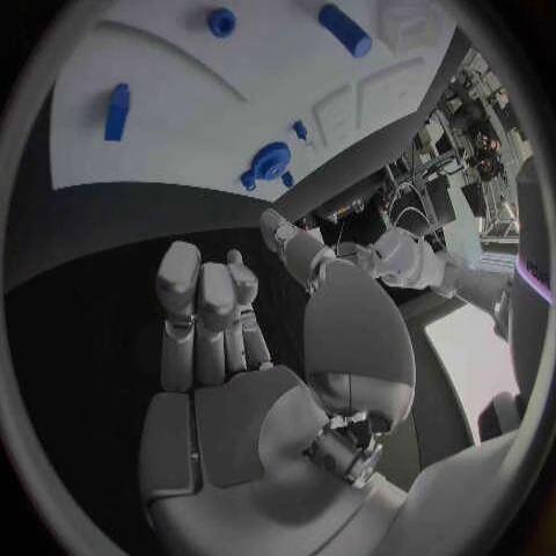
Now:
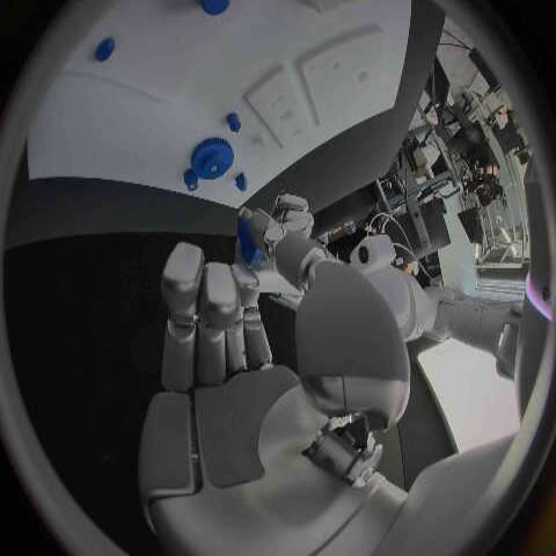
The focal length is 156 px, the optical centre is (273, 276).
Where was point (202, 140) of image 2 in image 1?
[266, 145]
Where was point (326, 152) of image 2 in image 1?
[356, 148]
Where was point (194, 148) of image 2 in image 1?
[257, 152]
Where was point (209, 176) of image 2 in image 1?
[269, 177]
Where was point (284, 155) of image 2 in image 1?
[325, 154]
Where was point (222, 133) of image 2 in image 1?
[285, 139]
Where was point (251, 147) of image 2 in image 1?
[305, 150]
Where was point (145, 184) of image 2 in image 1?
[201, 187]
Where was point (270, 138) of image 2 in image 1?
[320, 141]
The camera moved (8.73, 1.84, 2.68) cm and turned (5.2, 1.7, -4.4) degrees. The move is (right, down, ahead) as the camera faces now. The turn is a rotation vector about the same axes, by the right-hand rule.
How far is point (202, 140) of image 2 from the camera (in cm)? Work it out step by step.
Same point in image 1: (266, 145)
Lens distortion: too large to triangulate
Estimated depth ≈ 15.8 cm
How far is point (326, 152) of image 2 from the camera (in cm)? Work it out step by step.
Same point in image 1: (356, 148)
Lens distortion: too large to triangulate
Estimated depth ≈ 28.6 cm
